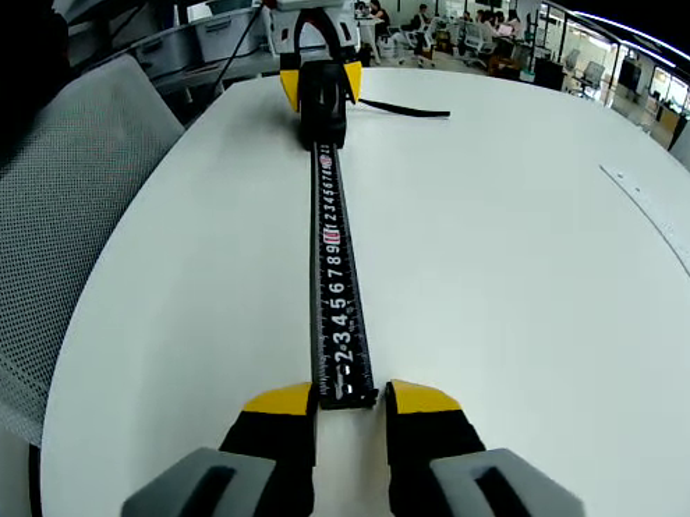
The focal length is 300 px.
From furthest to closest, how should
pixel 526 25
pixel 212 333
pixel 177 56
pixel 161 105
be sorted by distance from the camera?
pixel 526 25 → pixel 177 56 → pixel 161 105 → pixel 212 333

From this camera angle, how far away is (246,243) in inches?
7.73

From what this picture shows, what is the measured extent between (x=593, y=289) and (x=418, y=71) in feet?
1.92

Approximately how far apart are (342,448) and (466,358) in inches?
2.95

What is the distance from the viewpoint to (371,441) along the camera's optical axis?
11.2 centimetres

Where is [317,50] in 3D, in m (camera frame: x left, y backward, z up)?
(0.125, -1.002, 0.859)

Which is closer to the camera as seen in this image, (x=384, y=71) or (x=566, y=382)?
(x=566, y=382)

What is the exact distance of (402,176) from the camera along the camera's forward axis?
246 mm

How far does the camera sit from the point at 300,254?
188 mm

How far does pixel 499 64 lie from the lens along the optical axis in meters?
3.35

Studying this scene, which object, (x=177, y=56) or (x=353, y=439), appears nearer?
(x=353, y=439)

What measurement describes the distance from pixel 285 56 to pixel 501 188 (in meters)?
0.27

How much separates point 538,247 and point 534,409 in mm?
121

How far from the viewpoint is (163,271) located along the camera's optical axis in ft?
0.59

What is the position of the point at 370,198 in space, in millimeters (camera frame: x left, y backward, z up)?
(-19, -225, 46)

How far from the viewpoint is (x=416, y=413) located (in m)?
0.08

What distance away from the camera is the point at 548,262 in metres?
0.17

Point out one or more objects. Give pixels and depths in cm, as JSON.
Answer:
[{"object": "blade", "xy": [333, 276], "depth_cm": 16.3}]
